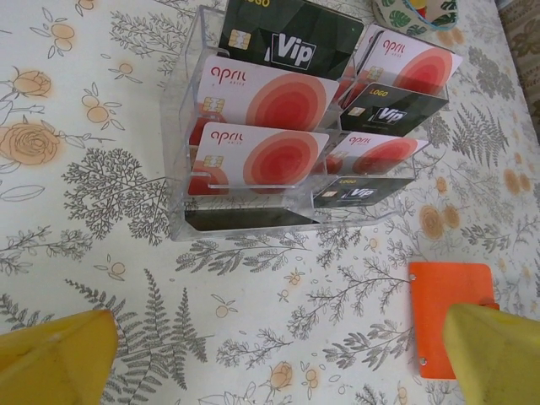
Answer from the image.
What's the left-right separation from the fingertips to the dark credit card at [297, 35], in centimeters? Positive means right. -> +1.1
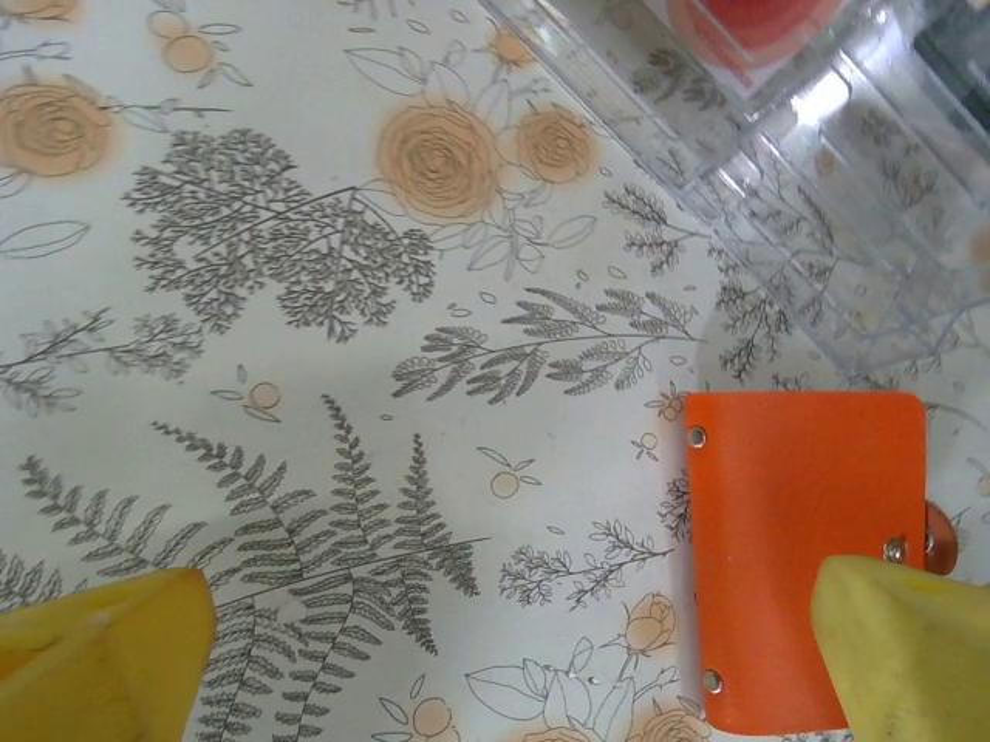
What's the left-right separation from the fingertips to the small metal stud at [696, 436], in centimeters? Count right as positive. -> +6.1
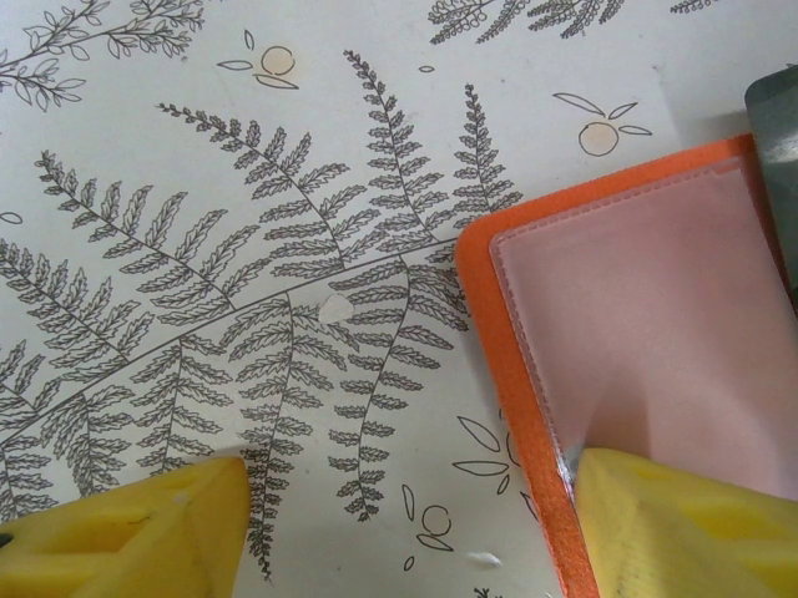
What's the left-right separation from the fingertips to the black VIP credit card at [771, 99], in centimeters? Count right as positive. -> +7.0
